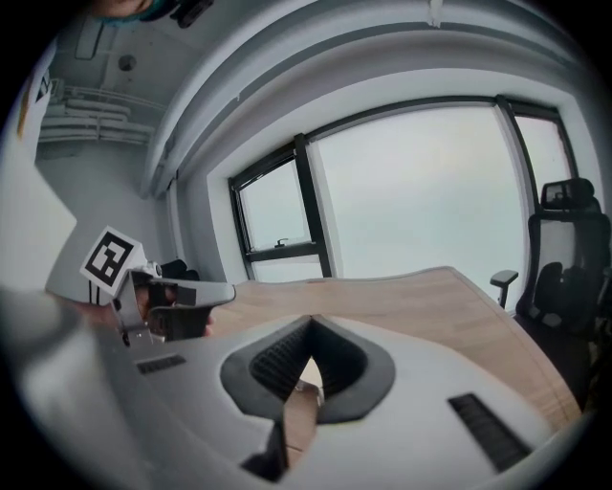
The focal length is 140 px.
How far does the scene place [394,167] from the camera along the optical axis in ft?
2.684

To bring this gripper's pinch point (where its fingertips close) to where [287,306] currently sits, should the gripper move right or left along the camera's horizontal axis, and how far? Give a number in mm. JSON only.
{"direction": "left", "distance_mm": 84}

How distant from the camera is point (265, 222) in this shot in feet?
4.480

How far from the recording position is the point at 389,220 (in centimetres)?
89.7

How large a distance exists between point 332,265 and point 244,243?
949mm

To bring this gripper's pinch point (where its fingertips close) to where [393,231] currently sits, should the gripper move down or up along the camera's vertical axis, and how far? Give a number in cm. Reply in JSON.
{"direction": "up", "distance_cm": 13.4}

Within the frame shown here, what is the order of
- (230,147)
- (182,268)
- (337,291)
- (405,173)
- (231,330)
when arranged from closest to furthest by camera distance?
(231,330), (337,291), (405,173), (230,147), (182,268)

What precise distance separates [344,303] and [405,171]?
905 mm

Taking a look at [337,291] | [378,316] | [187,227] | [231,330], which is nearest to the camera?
[378,316]

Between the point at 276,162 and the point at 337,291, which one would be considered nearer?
the point at 337,291

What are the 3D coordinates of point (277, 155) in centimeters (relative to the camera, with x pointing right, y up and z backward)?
(-27.0, 75.8, -112.4)

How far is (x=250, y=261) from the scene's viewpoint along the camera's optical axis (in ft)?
4.849

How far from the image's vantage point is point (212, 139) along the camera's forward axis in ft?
3.250

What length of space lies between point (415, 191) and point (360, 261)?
62.0 centimetres

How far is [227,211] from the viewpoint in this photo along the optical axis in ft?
4.430

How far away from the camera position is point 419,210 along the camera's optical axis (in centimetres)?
79.4

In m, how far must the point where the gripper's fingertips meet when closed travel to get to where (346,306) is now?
0.434

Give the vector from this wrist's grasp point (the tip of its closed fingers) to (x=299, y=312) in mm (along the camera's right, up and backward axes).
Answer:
(-27, -206, -400)

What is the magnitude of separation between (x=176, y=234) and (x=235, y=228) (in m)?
0.779

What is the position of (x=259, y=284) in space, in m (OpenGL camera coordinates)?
(-0.343, -0.290, -0.954)

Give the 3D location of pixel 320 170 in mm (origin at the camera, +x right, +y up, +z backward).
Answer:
(93, 562, -1053)

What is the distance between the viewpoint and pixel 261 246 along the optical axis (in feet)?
4.732

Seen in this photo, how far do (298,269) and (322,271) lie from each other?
10.31 inches

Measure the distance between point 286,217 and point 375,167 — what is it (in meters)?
0.811

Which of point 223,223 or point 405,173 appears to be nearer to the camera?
point 405,173

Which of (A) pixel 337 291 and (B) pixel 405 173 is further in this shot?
(B) pixel 405 173

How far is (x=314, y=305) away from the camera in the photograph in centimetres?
53.7
